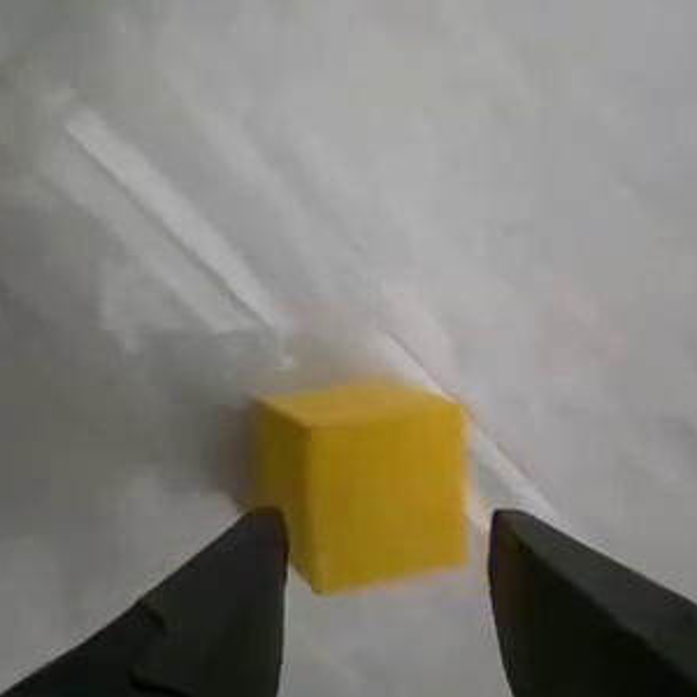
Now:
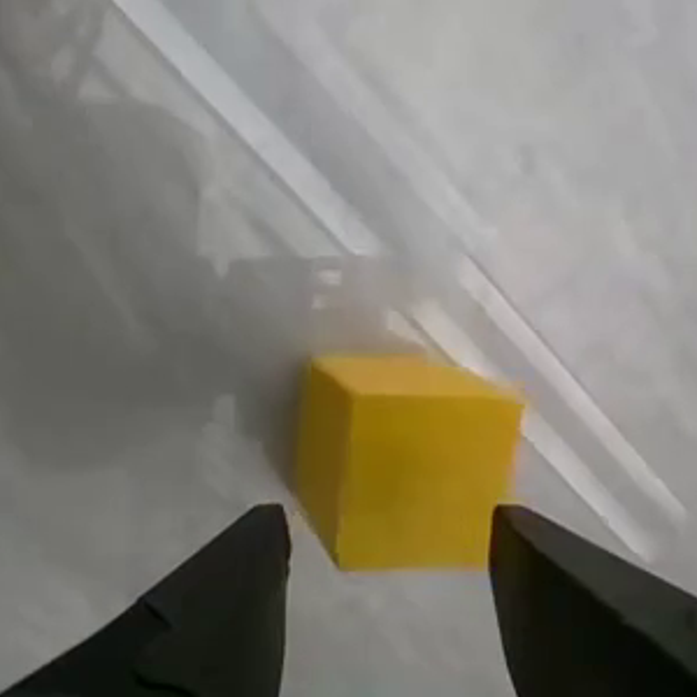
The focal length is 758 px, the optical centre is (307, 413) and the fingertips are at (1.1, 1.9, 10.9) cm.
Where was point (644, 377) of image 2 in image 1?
[574, 410]
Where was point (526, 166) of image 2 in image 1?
[451, 232]
